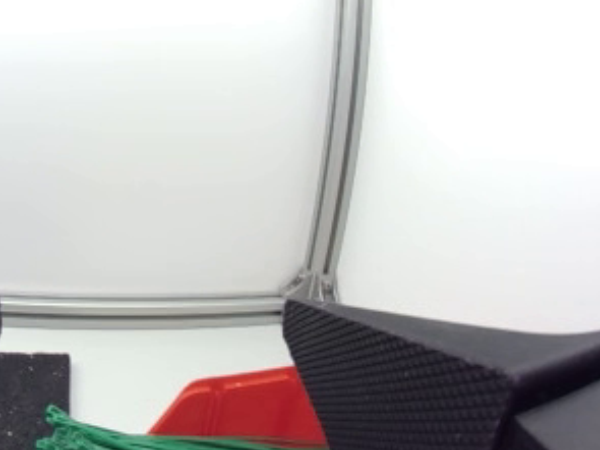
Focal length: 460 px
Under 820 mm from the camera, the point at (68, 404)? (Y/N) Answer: Y
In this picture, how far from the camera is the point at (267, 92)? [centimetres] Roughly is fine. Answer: ~63 cm
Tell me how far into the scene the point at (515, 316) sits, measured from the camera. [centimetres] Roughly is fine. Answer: ~41 cm
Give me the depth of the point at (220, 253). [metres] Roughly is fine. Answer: ~0.67 m
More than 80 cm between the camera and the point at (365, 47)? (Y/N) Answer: N
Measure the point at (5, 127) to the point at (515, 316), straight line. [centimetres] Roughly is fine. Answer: ~62 cm
